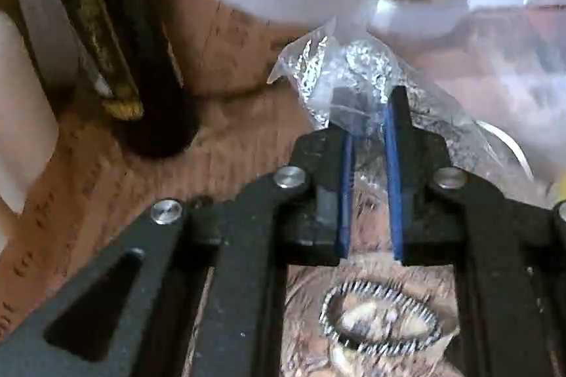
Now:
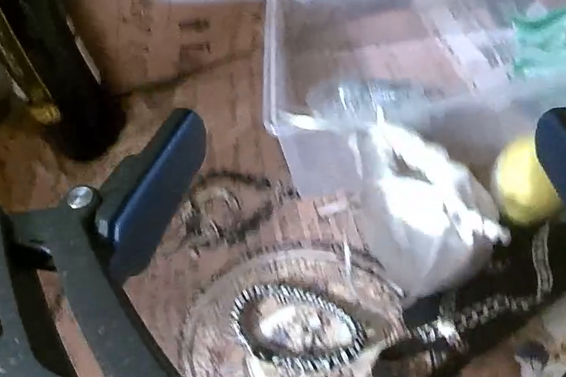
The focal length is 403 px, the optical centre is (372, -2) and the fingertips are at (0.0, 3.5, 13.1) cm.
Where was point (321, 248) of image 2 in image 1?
[396, 252]
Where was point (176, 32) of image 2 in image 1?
[266, 49]
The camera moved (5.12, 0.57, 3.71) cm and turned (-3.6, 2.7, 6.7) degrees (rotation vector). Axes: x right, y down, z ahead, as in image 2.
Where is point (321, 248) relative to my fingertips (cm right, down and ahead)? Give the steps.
In image 1: (396, 252)
Lens distortion: too large to triangulate
Estimated depth ≈ 19.3 cm
Right of the camera ≈ -2.8 cm
Down from the camera ≈ 14.0 cm
Offset = (right, down, depth) − fingertips = (-2.8, 14.0, 19.3) − (0.0, 3.5, 13.1) = (-2.8, 10.5, 6.2) cm
Would the fingertips close on that exact spot? no
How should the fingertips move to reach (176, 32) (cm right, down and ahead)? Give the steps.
In image 1: (266, 49)
Lens distortion: too large to triangulate
Estimated depth ≈ 27.5 cm
Right of the camera ≈ -14.6 cm
Down from the camera ≈ 2.6 cm
Offset = (right, down, depth) − fingertips = (-14.6, 2.6, 27.5) − (0.0, 3.5, 13.1) = (-14.6, -0.9, 14.4) cm
Would the fingertips close on that exact spot? no
